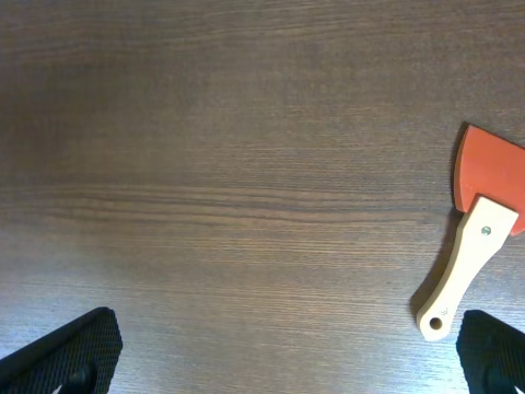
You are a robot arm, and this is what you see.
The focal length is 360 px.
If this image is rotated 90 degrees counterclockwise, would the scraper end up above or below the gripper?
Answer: above
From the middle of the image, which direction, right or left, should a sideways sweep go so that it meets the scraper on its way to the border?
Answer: right
